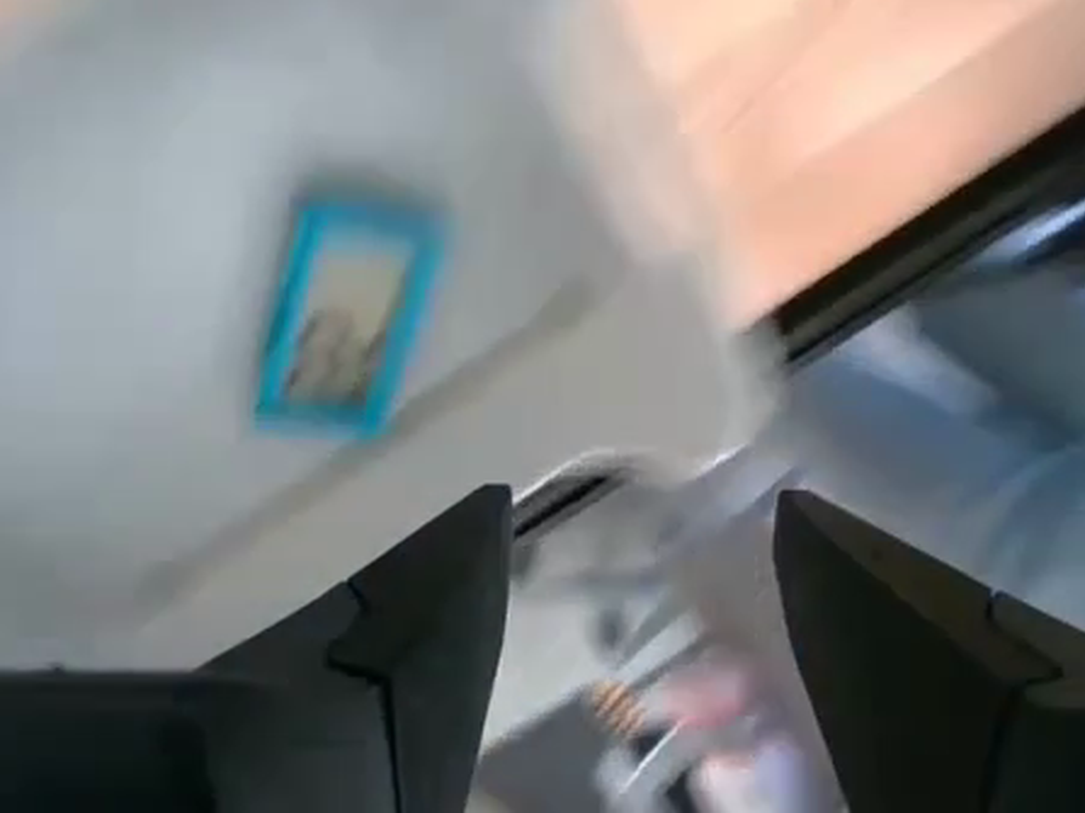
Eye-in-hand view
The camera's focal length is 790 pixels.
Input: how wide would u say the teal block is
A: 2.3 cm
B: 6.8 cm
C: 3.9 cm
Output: C
